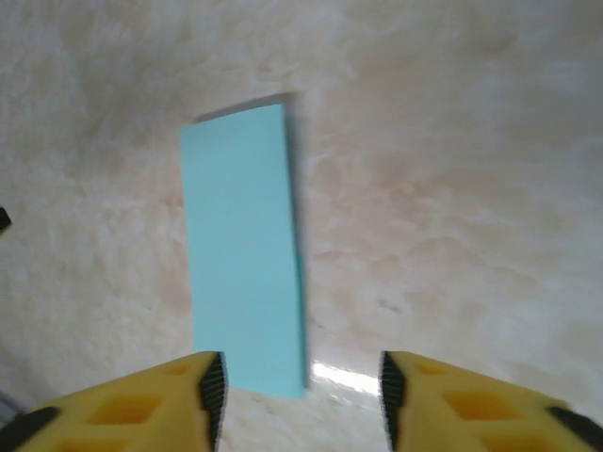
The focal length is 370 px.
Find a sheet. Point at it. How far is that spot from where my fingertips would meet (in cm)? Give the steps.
Where the fingertips would meet: at (304, 369), depth ≈ 9.3 cm
Sheet: at (244, 246), depth ≈ 28.0 cm
Forward = object depth - fingertip depth = 28.0 - 9.3 = 18.7 cm
Right of the fingertips ≈ -4.4 cm
Down from the fingertips ≈ -2.3 cm
Distance = sqrt(forward^2 + right^2 + down^2) = sqrt(18.7^2 + (-4.4)^2 + (-2.3)^2) = 19.3 cm
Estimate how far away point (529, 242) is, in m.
0.184
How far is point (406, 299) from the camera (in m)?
0.218
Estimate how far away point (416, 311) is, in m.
0.214
